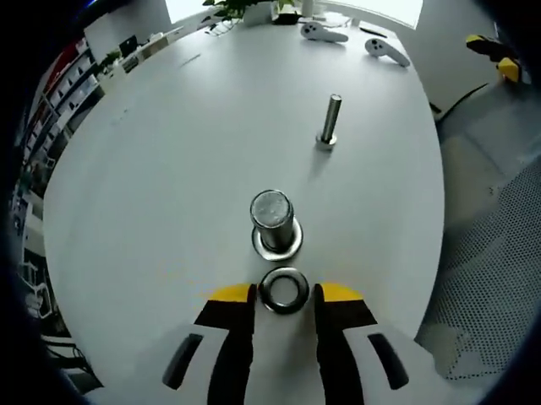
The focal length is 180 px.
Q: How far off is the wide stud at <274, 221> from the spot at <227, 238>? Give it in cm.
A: 7.7 centimeters
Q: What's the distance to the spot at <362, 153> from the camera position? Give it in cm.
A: 16.6 centimeters
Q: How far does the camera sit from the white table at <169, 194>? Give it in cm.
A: 15.5 centimeters
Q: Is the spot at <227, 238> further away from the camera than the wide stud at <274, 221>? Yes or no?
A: Yes
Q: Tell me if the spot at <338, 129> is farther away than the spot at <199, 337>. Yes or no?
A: Yes
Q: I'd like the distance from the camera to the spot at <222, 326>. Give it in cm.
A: 6.4 centimeters
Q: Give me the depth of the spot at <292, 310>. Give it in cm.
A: 11.5 centimeters
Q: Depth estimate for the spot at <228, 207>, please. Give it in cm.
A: 14.8 centimeters
